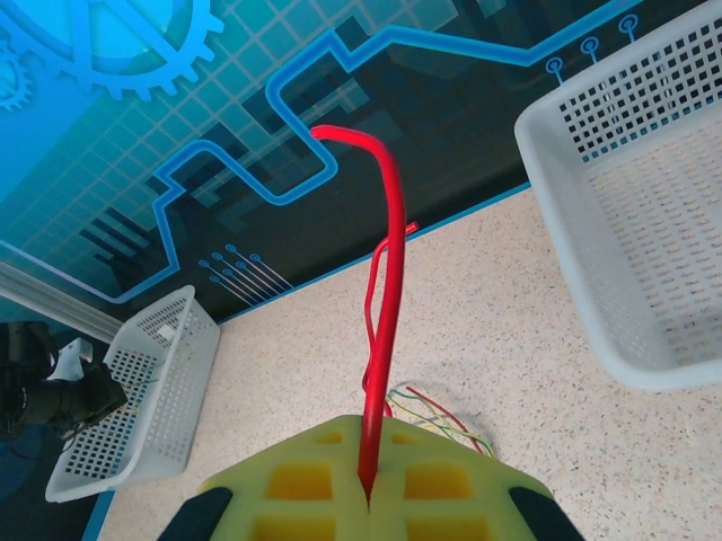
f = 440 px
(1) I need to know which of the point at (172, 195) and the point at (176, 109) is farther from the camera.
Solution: The point at (172, 195), it's more distant.
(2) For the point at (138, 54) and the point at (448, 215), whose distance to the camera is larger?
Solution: It would be the point at (448, 215).
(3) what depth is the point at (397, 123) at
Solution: It's 54.2 cm away.
